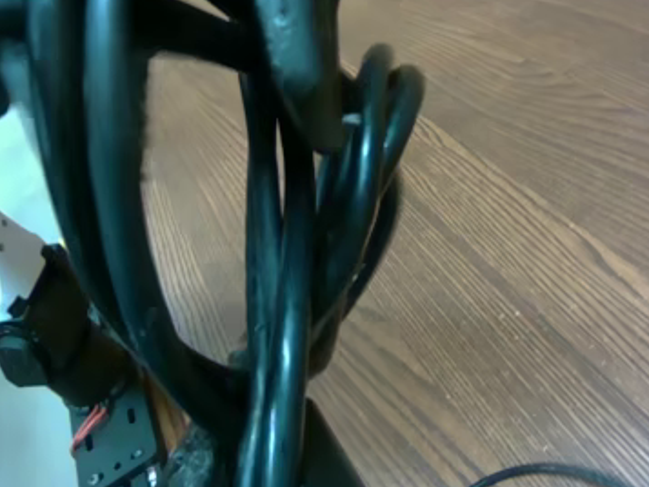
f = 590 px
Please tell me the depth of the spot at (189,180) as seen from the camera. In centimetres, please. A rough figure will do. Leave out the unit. 70
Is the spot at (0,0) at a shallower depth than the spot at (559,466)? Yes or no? Yes
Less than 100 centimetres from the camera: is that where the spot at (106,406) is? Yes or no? Yes
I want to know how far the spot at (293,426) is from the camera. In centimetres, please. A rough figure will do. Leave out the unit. 8
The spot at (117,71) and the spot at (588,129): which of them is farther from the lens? spot at (588,129)
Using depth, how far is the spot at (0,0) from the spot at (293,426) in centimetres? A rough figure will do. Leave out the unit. 6
